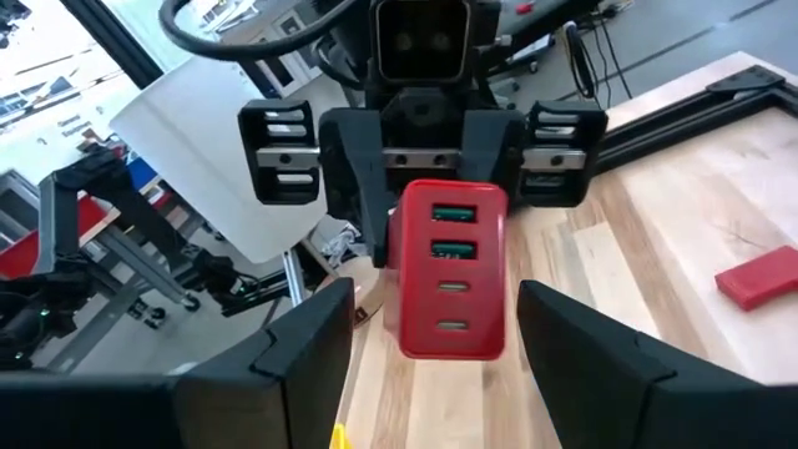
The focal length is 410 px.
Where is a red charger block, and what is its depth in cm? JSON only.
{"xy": [763, 280], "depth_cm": 34.2}
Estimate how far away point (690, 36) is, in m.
2.461
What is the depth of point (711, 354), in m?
0.334
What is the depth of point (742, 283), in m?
0.349
